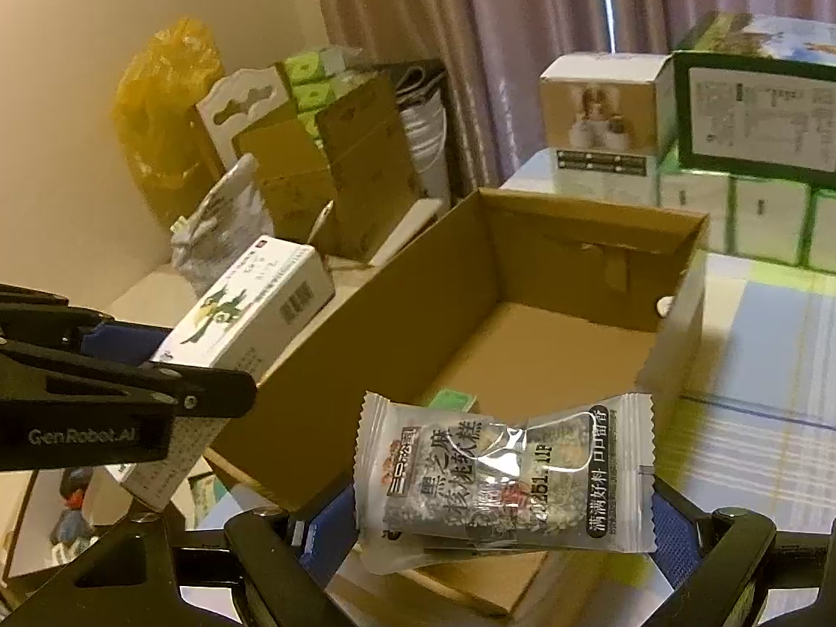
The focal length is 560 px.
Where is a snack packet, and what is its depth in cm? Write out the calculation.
Location: (568, 478)
Opposite edges: (354, 473), (652, 473)
Size in the image = 652 - 354 = 298 px
Actual size ~ 7.2 cm
Distance = focal length * actual size / size in the image = 560 * 7.2 / 298 = 13.5 cm
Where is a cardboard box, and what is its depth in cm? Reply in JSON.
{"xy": [775, 98], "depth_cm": 44.3}
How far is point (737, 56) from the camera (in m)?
0.43
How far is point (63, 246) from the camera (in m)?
1.20
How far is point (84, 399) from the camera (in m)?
0.11
